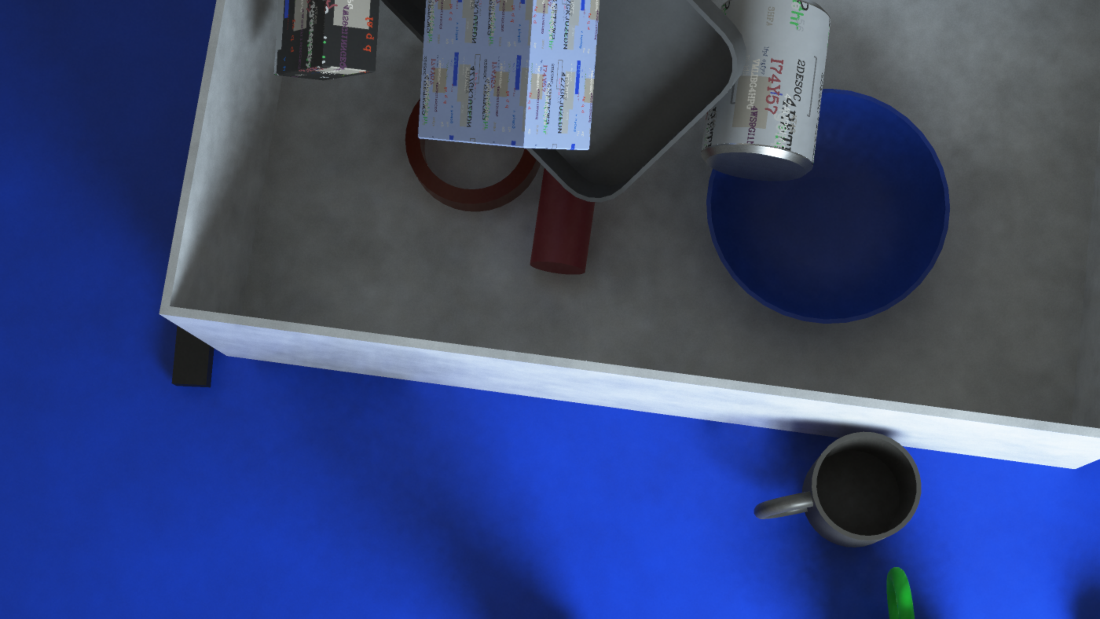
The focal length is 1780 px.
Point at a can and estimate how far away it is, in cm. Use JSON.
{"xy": [771, 92], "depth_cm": 114.7}
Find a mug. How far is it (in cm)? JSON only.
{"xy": [855, 491], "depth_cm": 122.5}
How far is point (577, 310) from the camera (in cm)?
126.2
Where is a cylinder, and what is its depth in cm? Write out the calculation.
Location: (561, 229)
Endpoints: (556, 273), (568, 191)
Apparent span = sqrt((568 - 556)**2 + (273 - 191)**2) = 83 px
True span ~ 5.8 cm
Distance from the camera = focal length * true span / apparent span = 1780 * 5.8 / 83 = 124.4 cm
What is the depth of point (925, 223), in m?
1.23
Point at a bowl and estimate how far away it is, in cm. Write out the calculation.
Location: (837, 217)
Endpoints: (738, 284), (930, 145)
Apparent span = sqrt((930 - 738)**2 + (284 - 145)**2) = 237 px
True span ~ 16.2 cm
Distance from the camera = focal length * true span / apparent span = 1780 * 16.2 / 237 = 121.7 cm
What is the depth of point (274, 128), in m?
1.30
